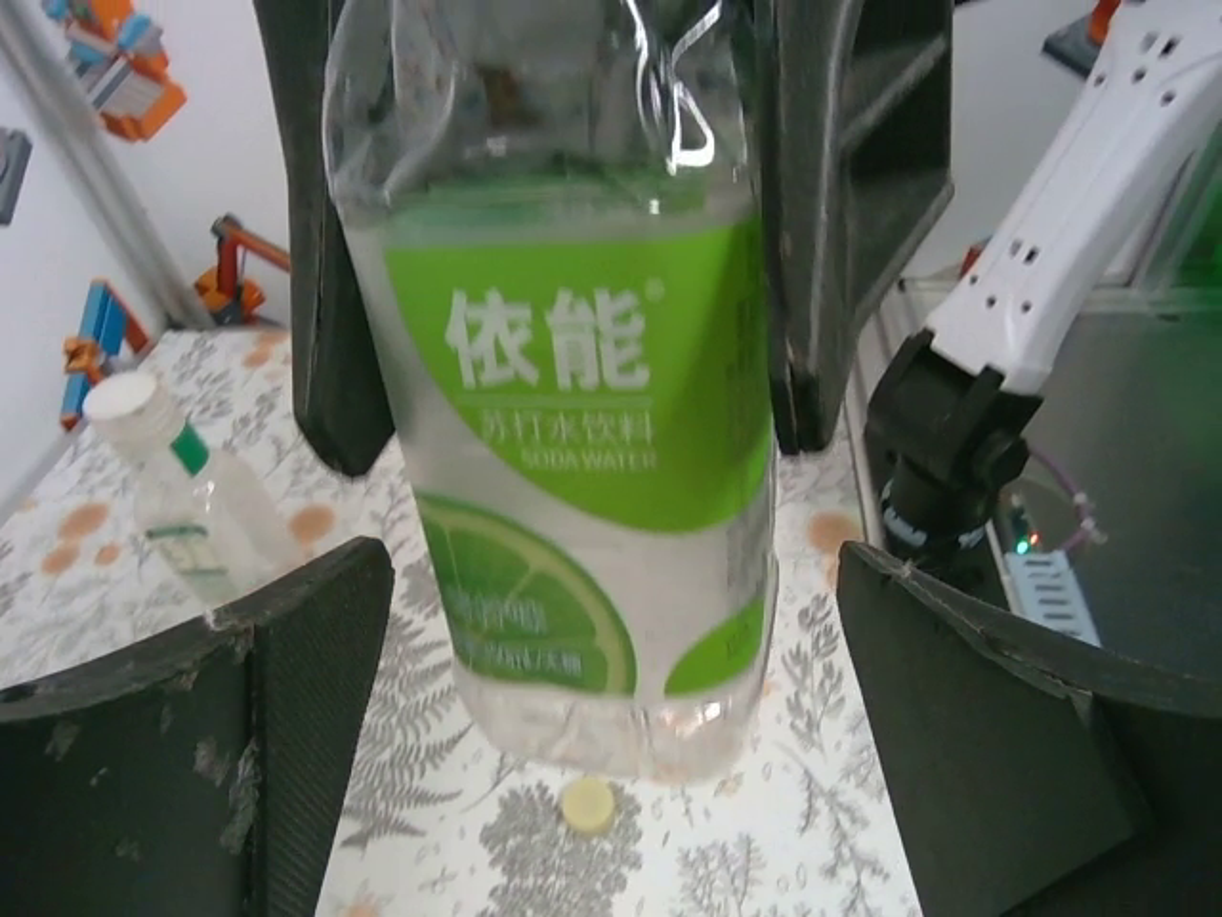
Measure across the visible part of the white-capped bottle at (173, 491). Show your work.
Real size ≈ 6.7 cm
Endpoints: (133, 518), (233, 454)
Size in the image = √((233 − 133)² + (518 − 454)²) = 119 px
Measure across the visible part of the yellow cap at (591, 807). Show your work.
Real size ≈ 3.1 cm
Endpoints: (560, 807), (615, 807)
Size in the image = 615 − 560 = 55 px
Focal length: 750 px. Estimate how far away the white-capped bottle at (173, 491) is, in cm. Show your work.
Distance from the camera = focal length × real size / size in the image = 750 × 6.7 / 119 = 42.2 cm
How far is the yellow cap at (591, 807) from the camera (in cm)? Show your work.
Distance from the camera = focal length × real size / size in the image = 750 × 3.1 / 55 = 42.3 cm
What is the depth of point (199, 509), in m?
0.436
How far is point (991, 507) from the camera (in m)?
0.491
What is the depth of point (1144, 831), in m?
0.064
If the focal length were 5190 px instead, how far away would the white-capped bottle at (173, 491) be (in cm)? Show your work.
Distance from the camera = focal length × real size / size in the image = 5190 × 6.7 / 119 = 292.2 cm
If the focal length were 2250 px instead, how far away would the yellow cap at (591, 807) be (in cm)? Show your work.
Distance from the camera = focal length × real size / size in the image = 2250 × 3.1 / 55 = 126.8 cm
